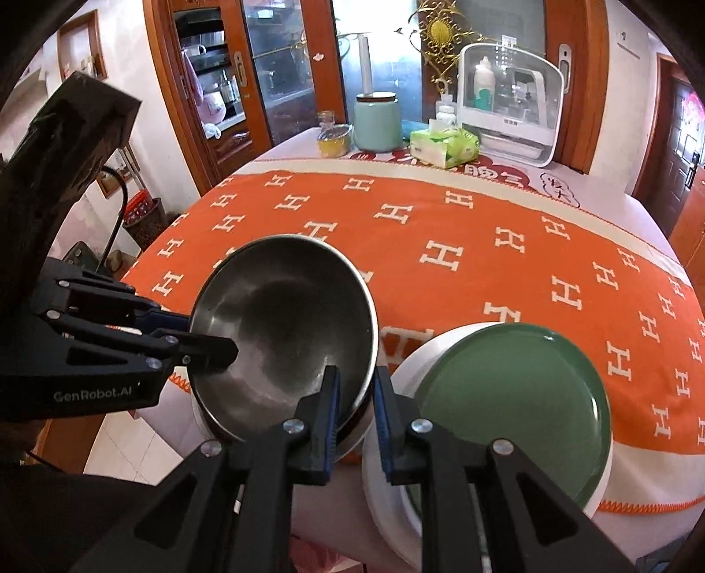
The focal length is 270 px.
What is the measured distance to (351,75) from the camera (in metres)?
0.593

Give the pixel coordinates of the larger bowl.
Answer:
(353, 427)

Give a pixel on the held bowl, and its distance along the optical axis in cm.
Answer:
[286, 326], 15.8 cm

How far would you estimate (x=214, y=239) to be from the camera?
38.2cm

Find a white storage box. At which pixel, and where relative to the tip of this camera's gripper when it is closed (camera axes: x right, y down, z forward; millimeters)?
[511,101], offset (364, -504, 280)

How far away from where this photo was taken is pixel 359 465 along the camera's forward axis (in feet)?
0.583

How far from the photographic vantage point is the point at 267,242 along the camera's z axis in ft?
0.468

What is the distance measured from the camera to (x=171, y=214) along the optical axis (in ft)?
4.248

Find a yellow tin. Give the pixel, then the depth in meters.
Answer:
[335,141], 0.509 meters

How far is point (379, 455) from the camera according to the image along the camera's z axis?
16.3cm

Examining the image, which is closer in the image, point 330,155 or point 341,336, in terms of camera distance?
point 341,336

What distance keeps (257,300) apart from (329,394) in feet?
0.285

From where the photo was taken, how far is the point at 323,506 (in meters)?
0.159

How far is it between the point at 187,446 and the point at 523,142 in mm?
793

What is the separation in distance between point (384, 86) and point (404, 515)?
2.912 ft

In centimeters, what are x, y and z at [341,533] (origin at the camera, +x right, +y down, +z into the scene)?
(-0.9, 17.0, 14.5)

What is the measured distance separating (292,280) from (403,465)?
0.117 m

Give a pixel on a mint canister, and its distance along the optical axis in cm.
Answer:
[376, 118], 47.3 cm

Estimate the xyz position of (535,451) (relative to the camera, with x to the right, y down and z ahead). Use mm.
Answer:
(128, 105, 137)

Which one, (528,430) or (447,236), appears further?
(447,236)

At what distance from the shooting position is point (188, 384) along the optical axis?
229 millimetres

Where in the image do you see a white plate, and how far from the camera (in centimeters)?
[375, 479], 15.2 centimeters
